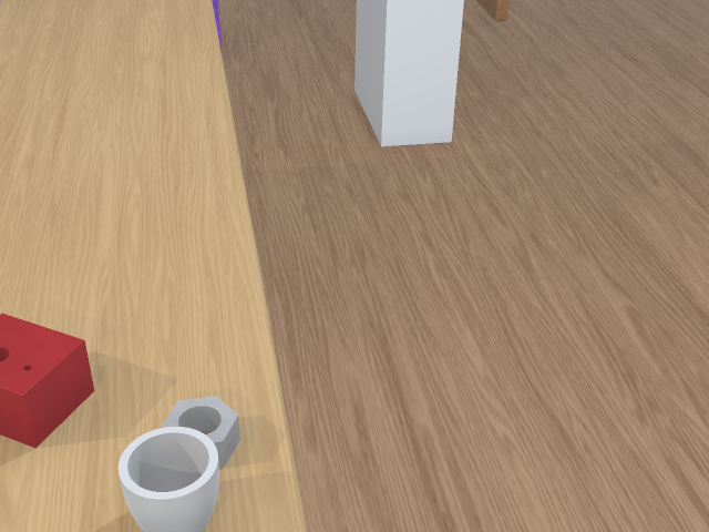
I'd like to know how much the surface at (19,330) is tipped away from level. about 0°
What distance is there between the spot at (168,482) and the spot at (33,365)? about 4.3in
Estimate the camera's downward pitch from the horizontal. about 34°
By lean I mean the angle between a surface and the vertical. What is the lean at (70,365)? about 0°
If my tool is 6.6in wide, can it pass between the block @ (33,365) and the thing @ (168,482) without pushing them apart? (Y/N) N
